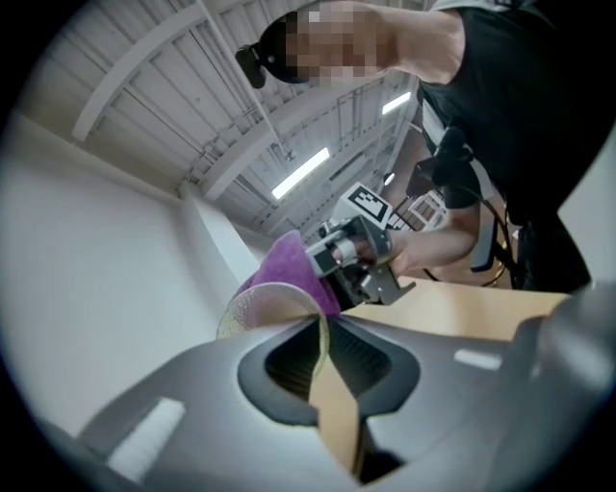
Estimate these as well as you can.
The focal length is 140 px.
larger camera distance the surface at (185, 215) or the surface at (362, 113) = The surface at (362, 113).
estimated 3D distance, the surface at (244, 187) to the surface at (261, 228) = 4.1 feet.
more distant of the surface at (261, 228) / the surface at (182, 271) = The surface at (261, 228).
